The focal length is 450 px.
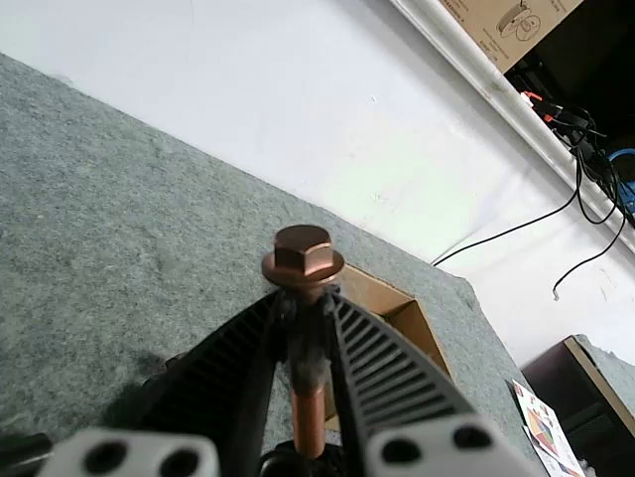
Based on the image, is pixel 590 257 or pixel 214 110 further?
pixel 590 257

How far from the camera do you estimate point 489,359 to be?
2.045 feet

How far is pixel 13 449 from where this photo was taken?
181 mm

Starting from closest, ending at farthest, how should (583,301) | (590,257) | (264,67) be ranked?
(264,67)
(590,257)
(583,301)

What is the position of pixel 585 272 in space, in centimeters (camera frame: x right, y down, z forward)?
(53.7, 6.7, 89.7)

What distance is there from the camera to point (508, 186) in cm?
68.0

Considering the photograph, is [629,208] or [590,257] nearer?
[629,208]

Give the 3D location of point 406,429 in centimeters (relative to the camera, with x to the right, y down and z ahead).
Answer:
(1.5, 3.3, 7.7)

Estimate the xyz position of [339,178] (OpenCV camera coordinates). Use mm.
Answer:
(30, -78, 575)

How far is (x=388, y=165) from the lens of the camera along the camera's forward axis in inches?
22.99

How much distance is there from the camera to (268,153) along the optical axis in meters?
0.52

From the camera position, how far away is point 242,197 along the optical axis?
47.6 cm

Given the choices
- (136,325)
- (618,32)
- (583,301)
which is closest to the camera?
(136,325)

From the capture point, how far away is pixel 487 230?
0.73m

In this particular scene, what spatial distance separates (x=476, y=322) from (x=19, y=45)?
0.66m

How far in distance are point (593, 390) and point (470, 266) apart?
0.54 metres

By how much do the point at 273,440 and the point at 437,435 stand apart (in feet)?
0.77

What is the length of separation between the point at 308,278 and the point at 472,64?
1.452 ft

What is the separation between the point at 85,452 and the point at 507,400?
0.59 m

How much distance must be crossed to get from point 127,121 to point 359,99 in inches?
9.65

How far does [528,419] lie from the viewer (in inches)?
21.91

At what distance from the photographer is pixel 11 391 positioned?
0.21 m
